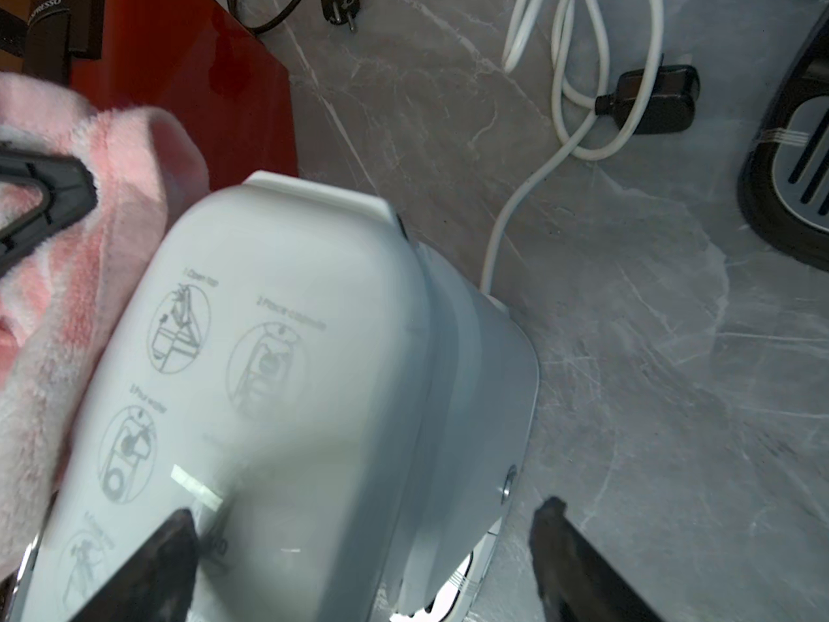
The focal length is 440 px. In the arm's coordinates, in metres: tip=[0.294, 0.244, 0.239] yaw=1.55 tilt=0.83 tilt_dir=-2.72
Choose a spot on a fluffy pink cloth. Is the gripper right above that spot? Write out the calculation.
Fluffy pink cloth: pixel (29, 352)
Where the gripper would land: (369, 533)
Offset right in the image ≈ -0.099 m
Offset up in the image ≈ 0.038 m
Image right, in the arm's axes = (cos(yaw), sin(yaw)) = (cos(1.55), sin(1.55)) = (0.021, 1.000)
Image up, in the arm's axes = (-sin(yaw), cos(yaw)) = (-1.000, 0.021)
Move = offset right × image right + offset up × image up = -0.099 × (0.021, 1.000) + 0.038 × (-1.000, 0.021) = (-0.040, -0.098) m
Goal = tip + move = (0.294, 0.244) + (-0.040, -0.098) = (0.254, 0.146) m
Distance to move = √((-0.040)² + (-0.098)²) = 0.106 m
Lined up (within 0.02 m)? 0.106 ≥ 0.02, so no
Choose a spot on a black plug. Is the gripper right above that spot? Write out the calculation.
Black plug: pixel (677, 86)
Where the gripper would land: (369, 533)
Offset right in the image ≈ 0.118 m
Offset up in the image ≈ 0.205 m
Image right, in the arm's axes = (cos(yaw), sin(yaw)) = (cos(1.55), sin(1.55)) = (0.021, 1.000)
Image up, in the arm's axes = (-sin(yaw), cos(yaw)) = (-1.000, 0.021)
Move = offset right × image right + offset up × image up = 0.118 × (0.021, 1.000) + 0.205 × (-1.000, 0.021) = (-0.203, 0.122) m
Goal = tip + move = (0.294, 0.244) + (-0.203, 0.122) = (0.091, 0.366) m
Distance to move = √((-0.203)² + 0.122²) = 0.237 m
Lined up (within 0.02 m)? 0.237 ≥ 0.02, so no
